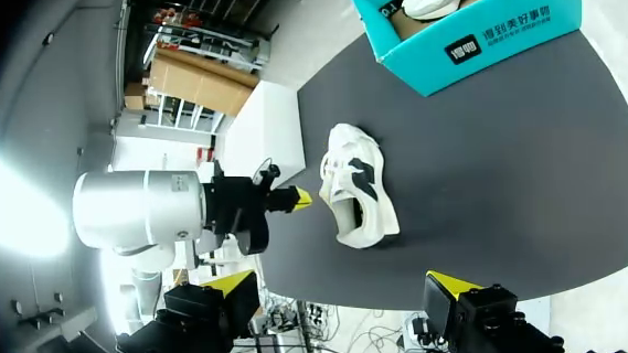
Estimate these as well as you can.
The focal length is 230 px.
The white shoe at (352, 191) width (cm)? around 13.1 centimetres
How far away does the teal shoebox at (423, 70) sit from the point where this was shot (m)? around 0.338 metres
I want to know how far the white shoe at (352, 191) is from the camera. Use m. around 0.432 metres
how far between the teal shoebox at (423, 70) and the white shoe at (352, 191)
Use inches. around 10.0 inches
